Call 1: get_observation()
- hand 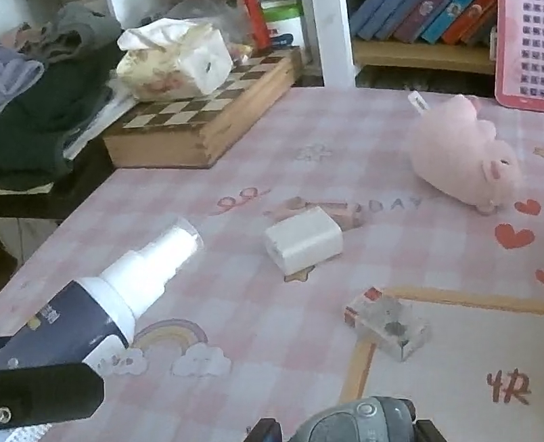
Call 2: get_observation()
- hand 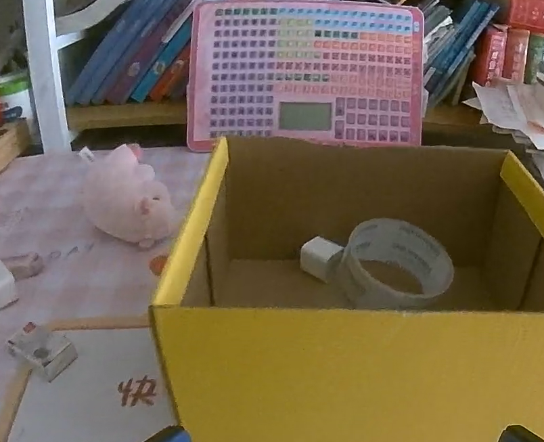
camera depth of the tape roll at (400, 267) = 44.4 centimeters.
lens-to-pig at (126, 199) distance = 46.7 centimeters.
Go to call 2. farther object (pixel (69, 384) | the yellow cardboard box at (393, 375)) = Pixel (69, 384).
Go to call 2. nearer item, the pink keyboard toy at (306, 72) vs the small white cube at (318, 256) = The small white cube.
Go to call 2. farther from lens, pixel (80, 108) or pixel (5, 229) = Pixel (80, 108).
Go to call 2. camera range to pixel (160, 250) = 48.1 centimeters.
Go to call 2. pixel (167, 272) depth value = 24.0 centimeters.
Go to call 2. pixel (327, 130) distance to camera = 68.2 centimeters.
